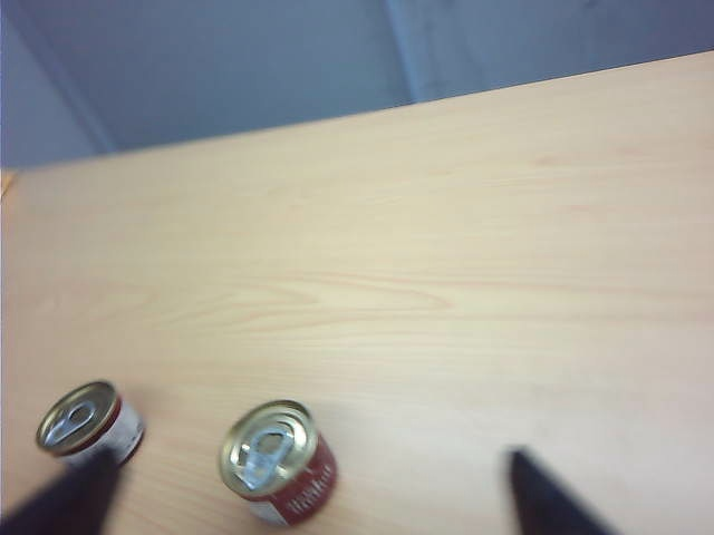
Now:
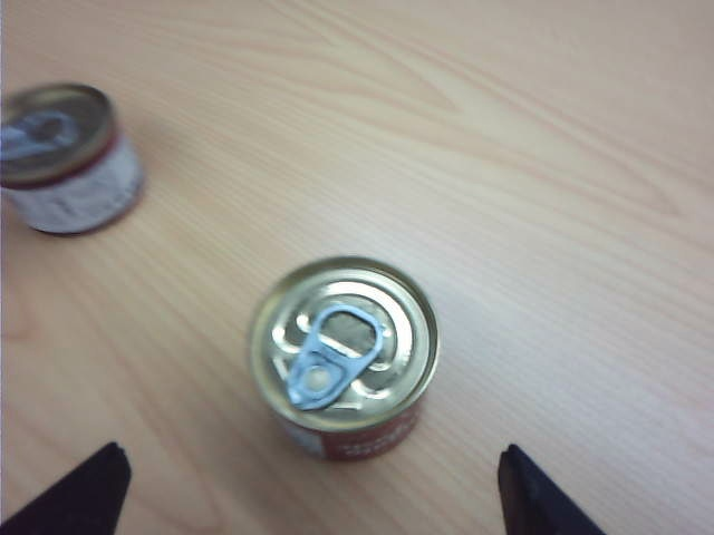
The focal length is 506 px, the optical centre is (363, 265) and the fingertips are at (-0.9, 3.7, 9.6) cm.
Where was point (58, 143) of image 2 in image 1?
[88, 418]
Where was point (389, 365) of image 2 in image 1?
[294, 448]
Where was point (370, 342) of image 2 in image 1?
[281, 442]
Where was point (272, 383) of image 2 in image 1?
[236, 483]
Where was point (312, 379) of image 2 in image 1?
[257, 474]
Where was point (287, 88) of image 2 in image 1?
[216, 332]
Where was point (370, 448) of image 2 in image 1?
[305, 501]
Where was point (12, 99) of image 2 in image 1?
[53, 406]
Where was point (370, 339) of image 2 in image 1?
[281, 441]
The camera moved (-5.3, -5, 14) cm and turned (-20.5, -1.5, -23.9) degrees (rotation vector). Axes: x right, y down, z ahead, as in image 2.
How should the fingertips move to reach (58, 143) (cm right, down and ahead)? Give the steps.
Match in image 1: (88, 418)
Lens distortion: small
Corrected for the turn = (88, 418) rotated by (20.5, 1.5, 23.9) degrees = (105, 118)
Parallax in x = 105 − 58 = 47 px
Pixels from centre = 105 − 363 = -258 px
Depth = (focal length × move right − pixels from centre × move ahead) ÷ parallax = (506 × (-5.3) − (-258) × 14) ÷ 47 = (-2681.8 − (-3612)) ÷ 47 = 930.2 ÷ 47 = 19.8 cm
Right of the camera = (x − centre x) × depth ÷ focal length = (58 − 363) × 19.8 ÷ 506 = -11.9 cm
Down from the camera = (y − centre y) × depth ÷ focal length = (143 − 265) × 19.8 ÷ 506 = -4.8 cm
From the fingertips = (right, down, depth) − fingertips = (-11.9, -4.8, 19.8) − (-0.9, 3.7, 9.6) = (-11.0, -8.5, 10.2) cm
Between the fingers? no
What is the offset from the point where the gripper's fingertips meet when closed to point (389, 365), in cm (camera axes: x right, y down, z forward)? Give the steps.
Match in image 1: (294, 448)
Lens distortion: small
Corrected for the turn = (294, 448) rotated by (20.5, 1.5, 23.9) degrees = (282, 226)
Parallax in y = 226 − 365 = -139 px
Pixels from centre = 226 − 265 = -39 px
Depth = (focal length × move down − pixels from centre × move ahead) ÷ parallax = (506 × (-5) − (-39) × 14) ÷ (-139) = (-2530 − (-546)) ÷ (-139) = -1984 ÷ (-139) = 14.3 cm
Right of the camera = (x − centre x) × depth ÷ focal length = (389 − 363) × 14.3 ÷ 506 = 0.7 cm
Down from the camera = (y − centre y) × depth ÷ focal length = (365 − 265) × 14.3 ÷ 506 = 2.8 cm
From the fingertips = (right, down, depth) − fingertips = (0.7, 2.8, 14.3) − (-0.9, 3.7, 9.6) = (1.6, -0.9, 4.7) cm
Between the fingers? no
